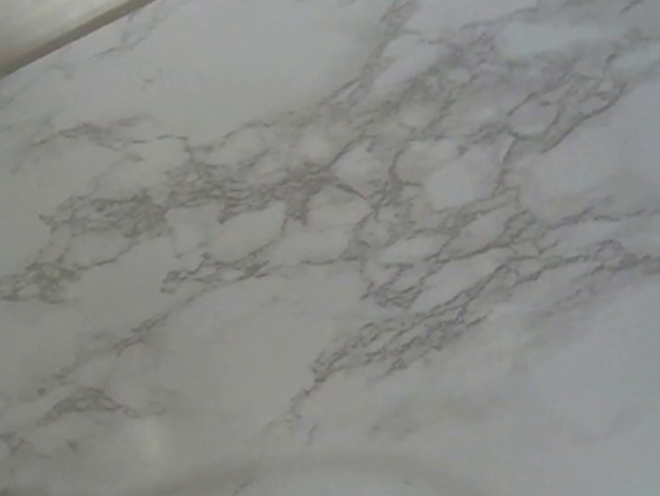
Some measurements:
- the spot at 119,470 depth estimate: 27.5 cm
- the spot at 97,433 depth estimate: 28.7 cm
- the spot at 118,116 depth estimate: 38.1 cm
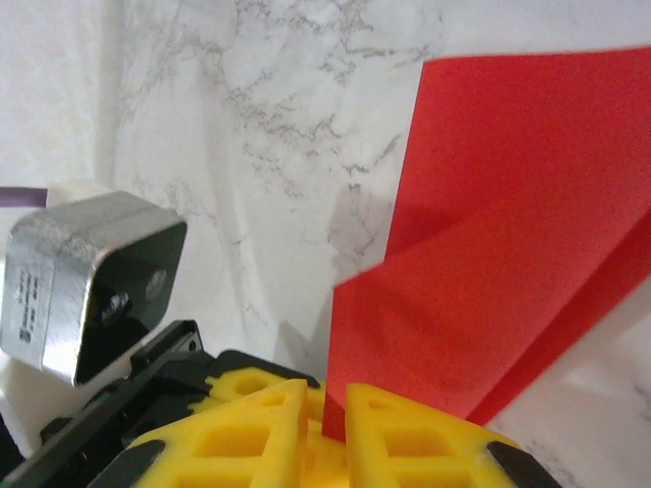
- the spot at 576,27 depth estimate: 9.1 cm
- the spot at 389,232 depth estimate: 13.6 cm
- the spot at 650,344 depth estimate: 7.9 cm
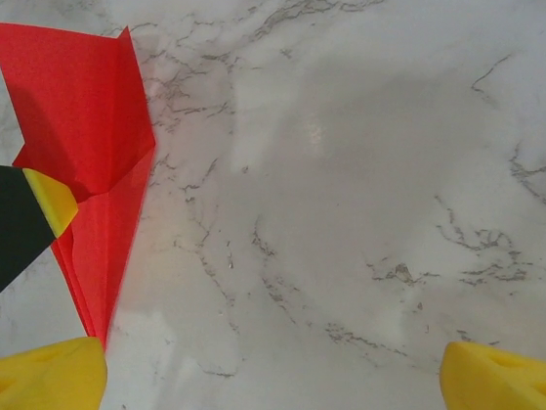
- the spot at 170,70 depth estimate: 22.4 cm
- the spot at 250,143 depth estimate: 17.9 cm
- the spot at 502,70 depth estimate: 11.9 cm
